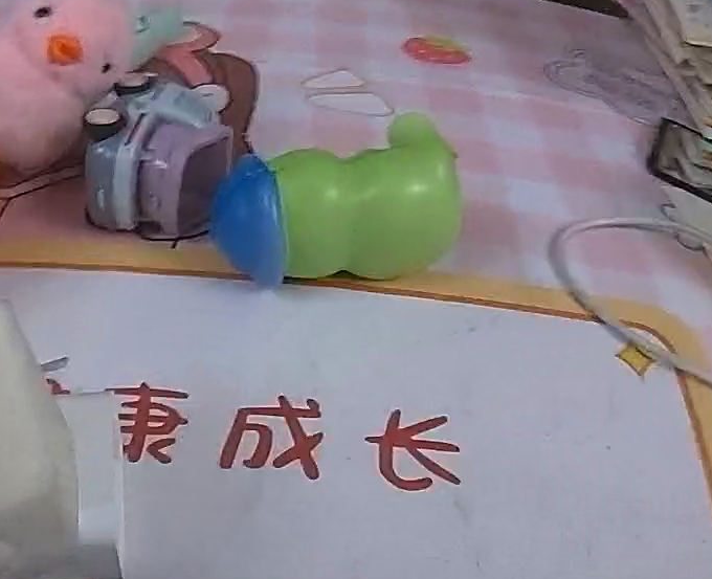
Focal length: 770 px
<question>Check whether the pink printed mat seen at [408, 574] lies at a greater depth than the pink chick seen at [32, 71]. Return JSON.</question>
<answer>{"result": false}</answer>
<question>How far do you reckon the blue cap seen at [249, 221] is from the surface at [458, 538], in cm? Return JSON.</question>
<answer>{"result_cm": 10.8}</answer>
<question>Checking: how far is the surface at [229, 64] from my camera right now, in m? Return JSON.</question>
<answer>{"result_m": 0.386}</answer>
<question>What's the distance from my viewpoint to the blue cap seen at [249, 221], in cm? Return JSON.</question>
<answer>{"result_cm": 23.2}</answer>
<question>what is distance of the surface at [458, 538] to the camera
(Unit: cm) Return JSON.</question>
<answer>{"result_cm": 19.0}</answer>
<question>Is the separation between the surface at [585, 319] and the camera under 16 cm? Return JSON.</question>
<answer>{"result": false}</answer>
